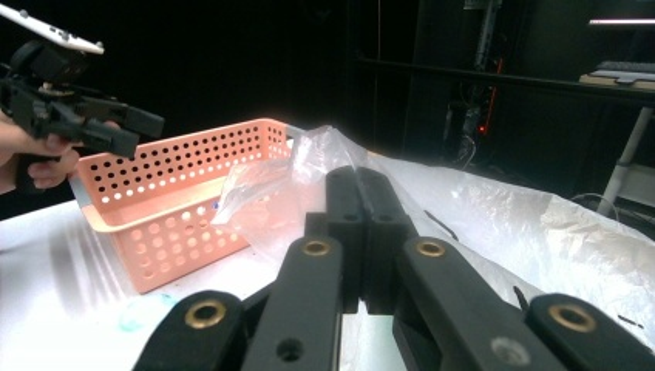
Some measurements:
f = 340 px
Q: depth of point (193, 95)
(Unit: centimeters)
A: Approximately 114.4 cm.
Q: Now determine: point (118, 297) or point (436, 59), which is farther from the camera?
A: I'd go with point (436, 59).
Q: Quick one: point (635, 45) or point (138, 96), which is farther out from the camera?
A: Point (635, 45) is deeper.
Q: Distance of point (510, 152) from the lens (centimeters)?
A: Roughly 183.2 cm.
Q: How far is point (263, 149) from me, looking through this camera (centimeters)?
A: 59.3 cm, roughly.
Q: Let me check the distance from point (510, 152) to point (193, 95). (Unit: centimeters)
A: About 161.9 cm apart.
